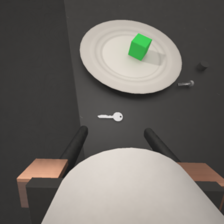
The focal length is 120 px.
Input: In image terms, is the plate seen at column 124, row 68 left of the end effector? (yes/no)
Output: No.
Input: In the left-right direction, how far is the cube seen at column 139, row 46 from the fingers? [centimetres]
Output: Right by 6.0cm.
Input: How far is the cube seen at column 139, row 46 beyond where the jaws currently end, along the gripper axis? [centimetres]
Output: 15.6cm.
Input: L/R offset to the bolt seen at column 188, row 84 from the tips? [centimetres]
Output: Right by 17.4cm.
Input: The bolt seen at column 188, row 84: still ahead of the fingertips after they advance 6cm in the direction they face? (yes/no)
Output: Yes.
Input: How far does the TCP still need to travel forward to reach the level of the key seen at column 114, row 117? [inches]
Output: 3.2in.
